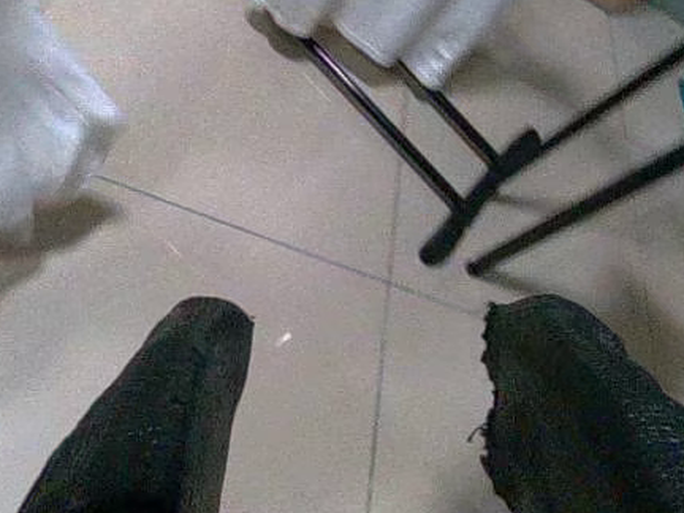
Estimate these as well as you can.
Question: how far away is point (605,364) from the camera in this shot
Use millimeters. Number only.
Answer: 77

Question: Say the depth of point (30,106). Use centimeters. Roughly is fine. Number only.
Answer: 54

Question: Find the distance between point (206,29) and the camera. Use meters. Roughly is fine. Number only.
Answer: 0.94

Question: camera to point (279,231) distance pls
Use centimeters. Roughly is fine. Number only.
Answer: 87

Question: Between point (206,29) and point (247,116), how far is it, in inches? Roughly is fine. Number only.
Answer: 6

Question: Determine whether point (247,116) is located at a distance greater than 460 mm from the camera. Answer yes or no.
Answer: Yes

